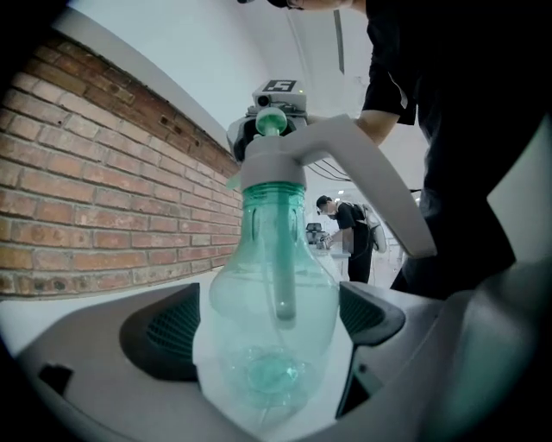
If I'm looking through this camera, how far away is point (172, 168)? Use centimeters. 42.7
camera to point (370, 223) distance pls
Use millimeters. 1432
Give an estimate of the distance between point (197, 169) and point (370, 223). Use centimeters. 183.5
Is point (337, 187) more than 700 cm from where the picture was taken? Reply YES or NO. NO
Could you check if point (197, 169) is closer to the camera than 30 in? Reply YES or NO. YES
